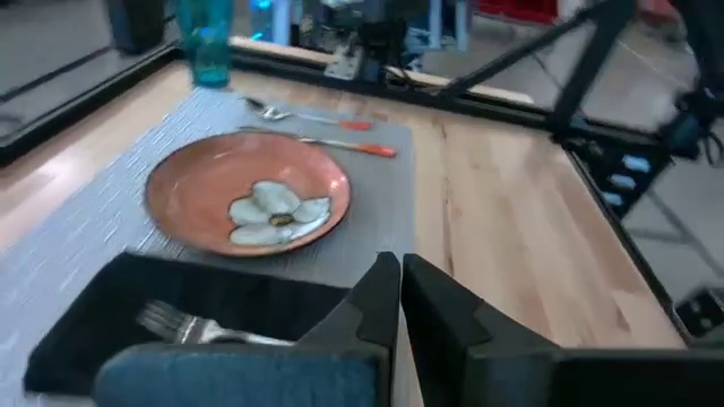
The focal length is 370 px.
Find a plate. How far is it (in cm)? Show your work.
Position in the image: (207, 175)
Endpoints: (146, 193), (350, 193)
Apparent size = 350 − 146 = 204 px
Physical size ≈ 20.8 cm
Distance from the camera = focal length × physical size / apparent size = 370 × 20.8 / 204 = 37.7 cm
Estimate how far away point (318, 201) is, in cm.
41.6
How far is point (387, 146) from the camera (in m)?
0.547
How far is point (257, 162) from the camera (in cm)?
45.2
